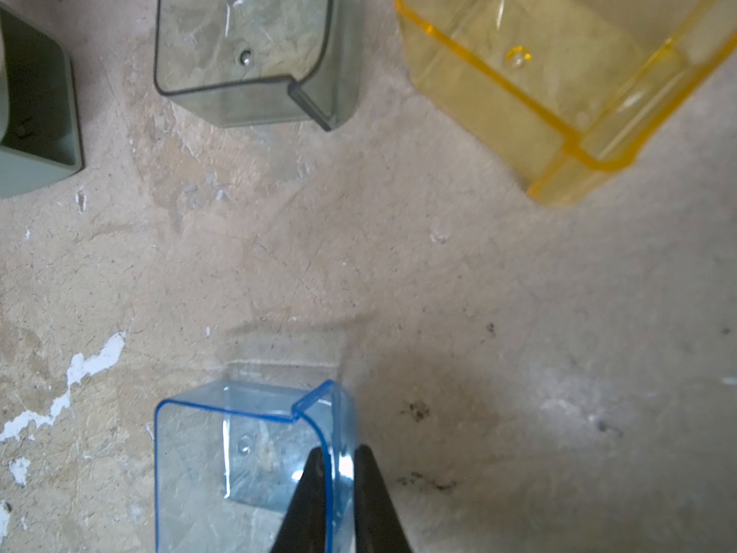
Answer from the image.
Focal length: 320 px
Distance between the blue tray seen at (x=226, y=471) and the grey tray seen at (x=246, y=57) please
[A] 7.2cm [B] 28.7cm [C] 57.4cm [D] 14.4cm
[D]
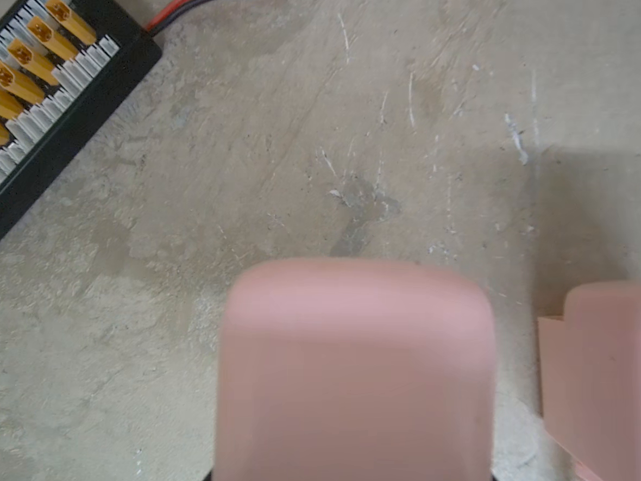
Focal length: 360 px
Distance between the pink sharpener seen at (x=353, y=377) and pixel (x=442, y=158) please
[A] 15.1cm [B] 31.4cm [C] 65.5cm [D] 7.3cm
[A]
